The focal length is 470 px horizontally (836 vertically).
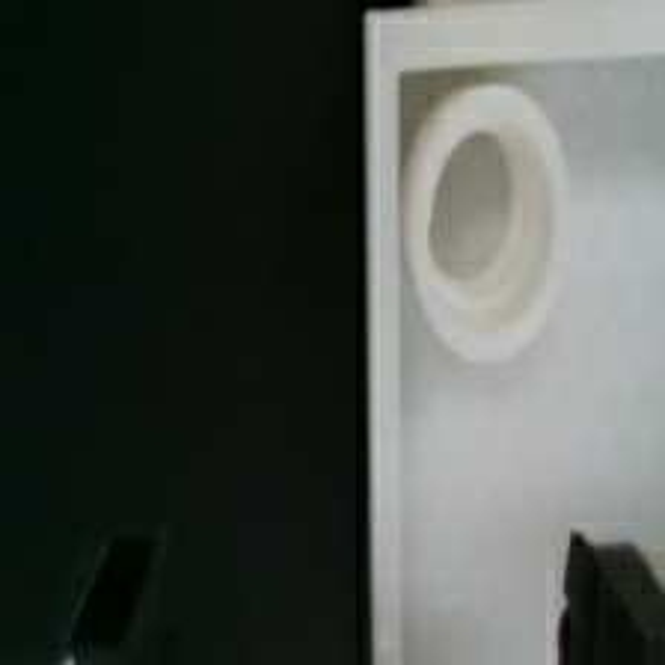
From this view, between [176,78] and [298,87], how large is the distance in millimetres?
32

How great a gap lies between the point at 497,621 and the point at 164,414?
103 millimetres

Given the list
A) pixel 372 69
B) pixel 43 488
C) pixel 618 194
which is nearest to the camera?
pixel 372 69

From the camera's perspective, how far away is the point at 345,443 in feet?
0.445

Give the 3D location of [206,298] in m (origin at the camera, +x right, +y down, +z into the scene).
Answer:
(-0.037, -0.005, 0.132)

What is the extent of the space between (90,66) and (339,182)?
0.223ft

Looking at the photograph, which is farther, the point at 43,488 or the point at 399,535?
the point at 43,488

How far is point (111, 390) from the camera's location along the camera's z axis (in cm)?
13.6

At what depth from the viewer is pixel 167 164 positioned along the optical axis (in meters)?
0.127

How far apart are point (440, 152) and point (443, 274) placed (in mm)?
26

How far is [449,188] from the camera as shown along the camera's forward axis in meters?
0.122

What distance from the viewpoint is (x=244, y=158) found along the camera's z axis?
12.6 cm

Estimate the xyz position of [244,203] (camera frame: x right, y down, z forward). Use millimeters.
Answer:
(-25, -19, 128)

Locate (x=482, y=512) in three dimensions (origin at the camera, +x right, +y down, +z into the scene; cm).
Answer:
(4.2, 3.0, 13.4)

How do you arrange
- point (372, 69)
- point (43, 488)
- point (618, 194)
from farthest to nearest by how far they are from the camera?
point (43, 488) > point (618, 194) > point (372, 69)

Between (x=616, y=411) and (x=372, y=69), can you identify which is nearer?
(x=372, y=69)

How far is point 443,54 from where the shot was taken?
9.7 centimetres

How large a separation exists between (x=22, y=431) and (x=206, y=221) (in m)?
0.068

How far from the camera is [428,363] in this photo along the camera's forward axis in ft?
0.424

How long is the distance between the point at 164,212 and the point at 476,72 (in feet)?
0.275

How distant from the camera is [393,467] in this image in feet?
0.358

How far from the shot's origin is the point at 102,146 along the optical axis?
127 mm

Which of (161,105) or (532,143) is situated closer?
(532,143)
